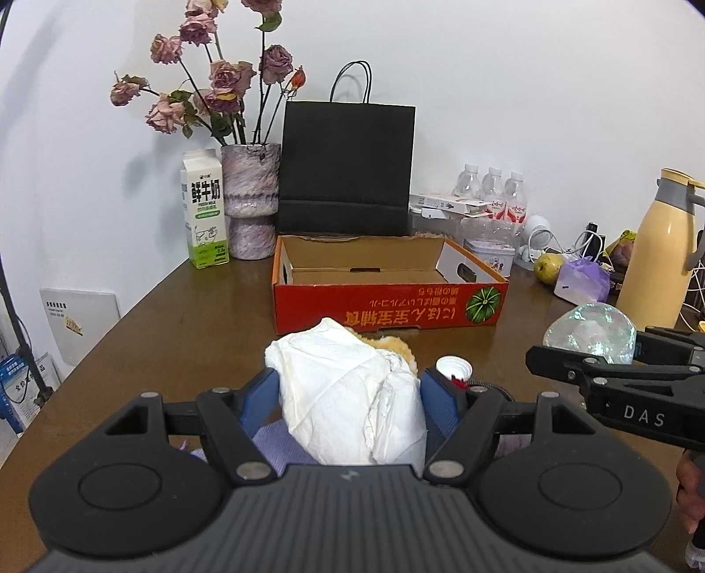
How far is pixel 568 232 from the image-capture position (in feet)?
2.46

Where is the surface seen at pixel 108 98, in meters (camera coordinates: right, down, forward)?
(-0.646, -0.521, 0.573)

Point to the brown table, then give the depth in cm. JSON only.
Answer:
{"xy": [176, 318], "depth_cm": 43.6}

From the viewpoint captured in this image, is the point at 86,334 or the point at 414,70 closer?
the point at 414,70

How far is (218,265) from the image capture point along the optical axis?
0.63m

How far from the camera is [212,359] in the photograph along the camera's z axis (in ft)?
1.17

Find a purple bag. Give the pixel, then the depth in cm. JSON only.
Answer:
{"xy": [582, 281], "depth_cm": 52.3}

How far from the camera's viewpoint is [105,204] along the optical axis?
699mm

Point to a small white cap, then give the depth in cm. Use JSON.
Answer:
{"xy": [453, 366], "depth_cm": 34.4}

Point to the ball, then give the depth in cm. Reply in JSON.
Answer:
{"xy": [591, 330], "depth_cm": 15.4}

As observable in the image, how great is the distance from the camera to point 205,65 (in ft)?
1.88

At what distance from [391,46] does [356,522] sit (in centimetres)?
79.1

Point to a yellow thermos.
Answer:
[657,246]

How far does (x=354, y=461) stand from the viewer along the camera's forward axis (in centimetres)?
11.9

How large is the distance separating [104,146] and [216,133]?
1.389ft

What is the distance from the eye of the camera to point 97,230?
728 millimetres

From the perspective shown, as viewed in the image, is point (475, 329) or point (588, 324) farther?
point (475, 329)

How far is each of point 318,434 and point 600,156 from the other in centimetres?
98.4

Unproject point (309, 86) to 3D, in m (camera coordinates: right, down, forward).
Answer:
(-0.092, -0.454, 0.612)

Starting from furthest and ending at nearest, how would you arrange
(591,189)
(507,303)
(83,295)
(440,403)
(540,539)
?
(83,295)
(591,189)
(507,303)
(440,403)
(540,539)

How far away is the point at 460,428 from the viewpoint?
0.08 meters

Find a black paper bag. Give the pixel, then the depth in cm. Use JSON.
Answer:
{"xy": [347, 168], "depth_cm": 59.3}

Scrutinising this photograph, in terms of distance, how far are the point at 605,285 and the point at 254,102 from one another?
0.85m
